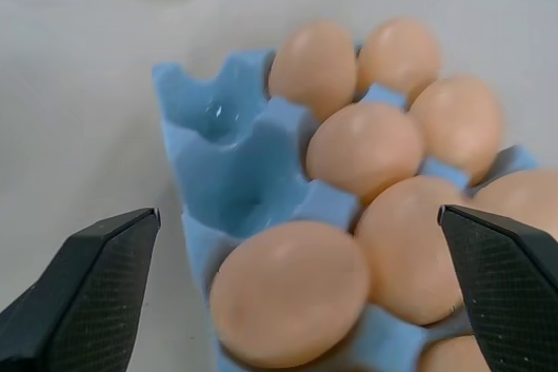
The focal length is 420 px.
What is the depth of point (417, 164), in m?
0.15
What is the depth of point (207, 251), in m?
0.13
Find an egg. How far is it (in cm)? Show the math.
Pixel: (313, 72)
Edges: (281, 47), (354, 87)
Size in the image = sqrt((354 - 281)^2 + (87 - 47)^2) = 83 px
Real size: about 3.7 cm
Depth = focal length * real size / size in the image = 420 * 3.7 / 83 = 18.7 cm
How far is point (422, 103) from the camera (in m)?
0.17
